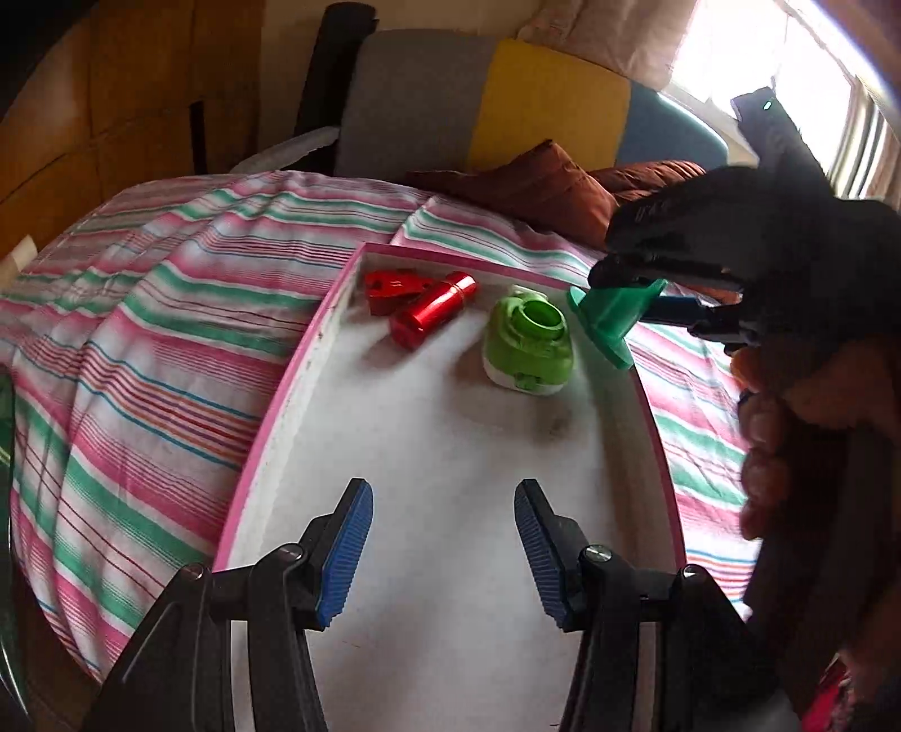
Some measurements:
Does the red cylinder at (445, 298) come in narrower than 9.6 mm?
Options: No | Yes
No
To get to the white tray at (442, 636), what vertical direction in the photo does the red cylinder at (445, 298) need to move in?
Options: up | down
down
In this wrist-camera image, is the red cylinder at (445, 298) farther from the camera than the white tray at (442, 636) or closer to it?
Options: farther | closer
farther
